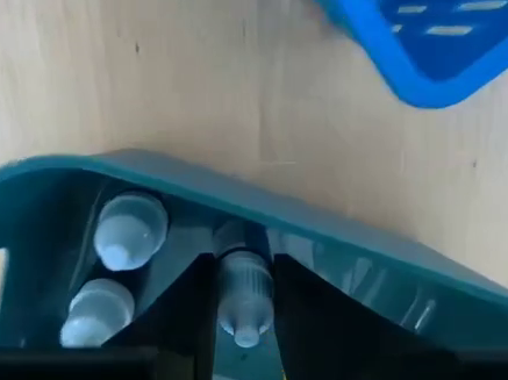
The physical width of the small white-capped bottle at (134, 219) comes out to seventeen millimetres.
Straight-line distance, the small white-capped bottle at (134, 219) to the teal bin at (24, 210): twenty-eight millimetres.
The small white-capped bottle at (134, 219) appears at a camera distance of ninety millimetres.
